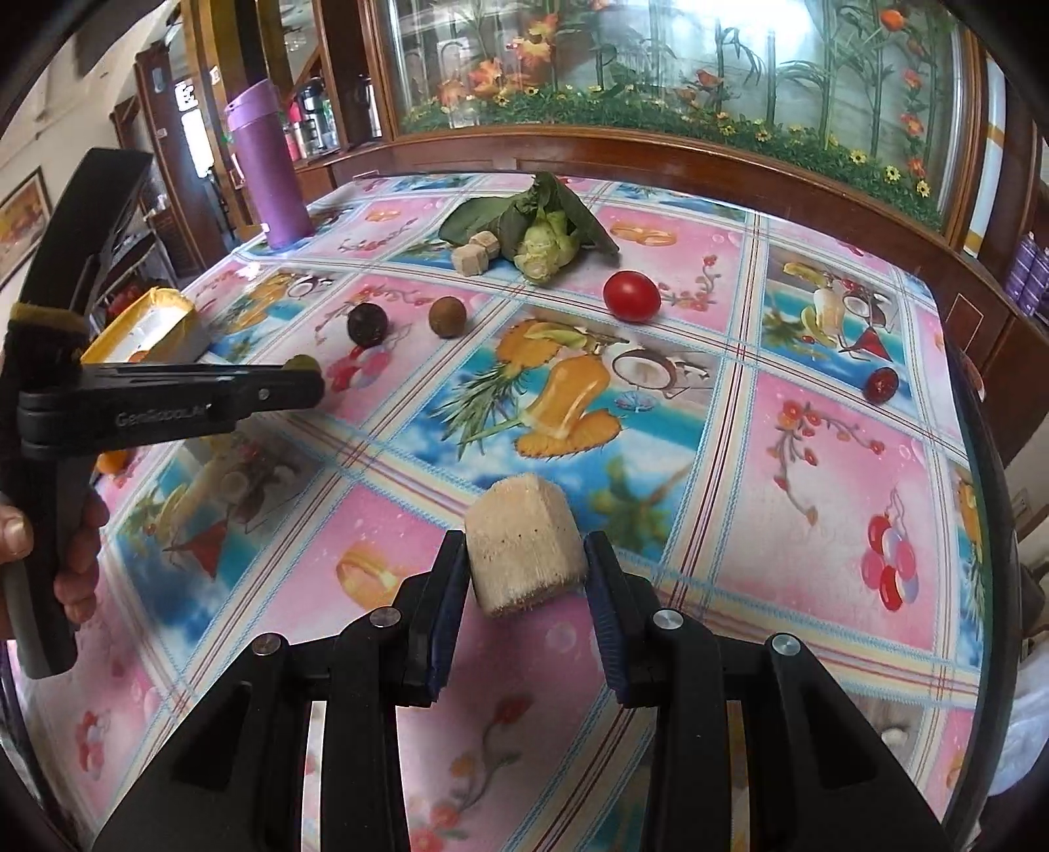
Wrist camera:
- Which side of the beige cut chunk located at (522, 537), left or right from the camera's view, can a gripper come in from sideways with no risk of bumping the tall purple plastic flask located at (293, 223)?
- right
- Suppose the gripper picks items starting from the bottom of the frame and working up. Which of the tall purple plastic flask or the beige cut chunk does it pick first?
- the beige cut chunk
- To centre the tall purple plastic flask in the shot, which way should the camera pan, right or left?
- left
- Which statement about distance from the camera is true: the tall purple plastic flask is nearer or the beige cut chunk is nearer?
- the beige cut chunk is nearer
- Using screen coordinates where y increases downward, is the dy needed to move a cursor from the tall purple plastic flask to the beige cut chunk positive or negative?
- positive
